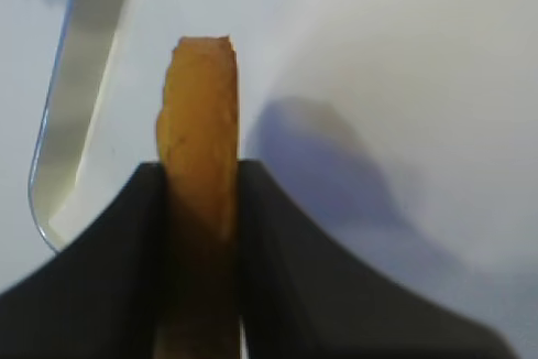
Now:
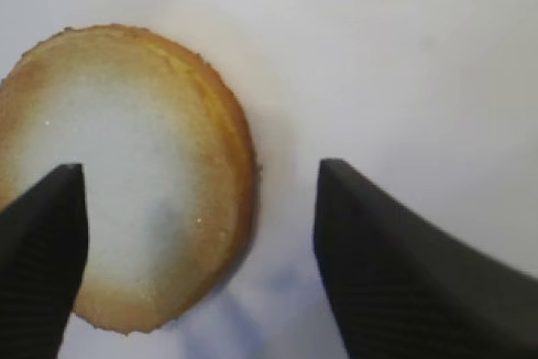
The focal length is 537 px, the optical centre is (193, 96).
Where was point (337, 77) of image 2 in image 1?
out of view
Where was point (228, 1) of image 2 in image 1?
out of view
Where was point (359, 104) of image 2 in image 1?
out of view
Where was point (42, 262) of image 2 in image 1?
on the gripper
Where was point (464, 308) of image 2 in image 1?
on the gripper
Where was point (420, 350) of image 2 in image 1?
on the gripper
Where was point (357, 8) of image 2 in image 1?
out of view
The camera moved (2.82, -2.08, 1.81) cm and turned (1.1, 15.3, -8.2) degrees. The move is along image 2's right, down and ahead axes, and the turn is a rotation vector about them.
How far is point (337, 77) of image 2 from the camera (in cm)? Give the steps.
In image 1: out of view, so can't triangulate
Estimated depth: about 15.4 cm
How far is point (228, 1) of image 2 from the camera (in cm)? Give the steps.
In image 1: out of view, so can't triangulate
Estimated depth: about 16.3 cm
